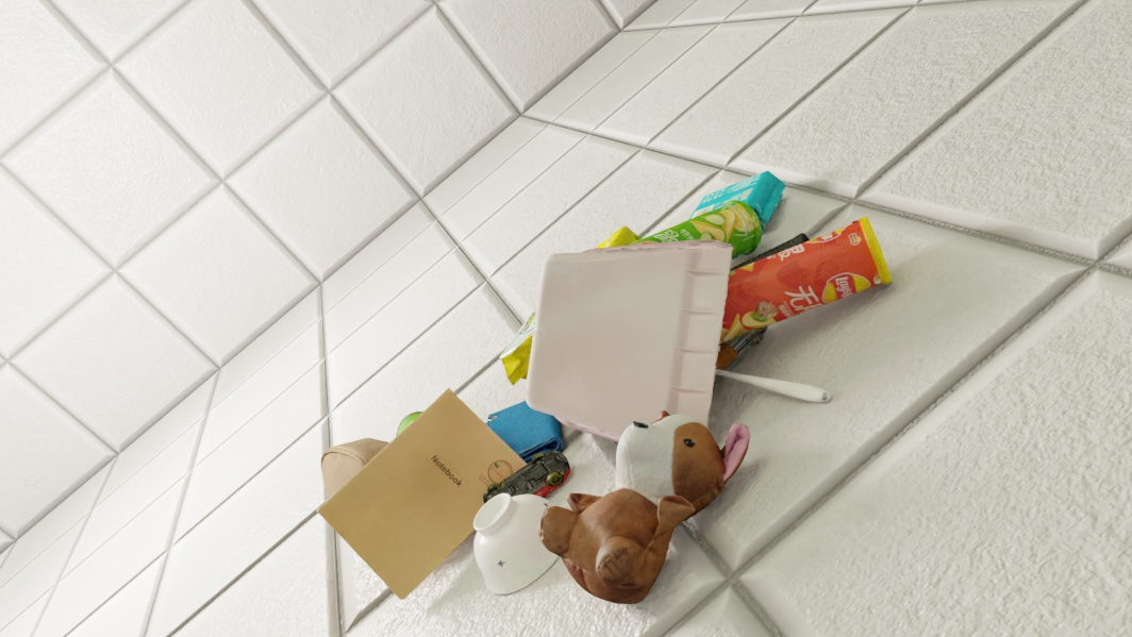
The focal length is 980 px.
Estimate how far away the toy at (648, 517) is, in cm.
87.5
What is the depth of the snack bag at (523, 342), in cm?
127.5
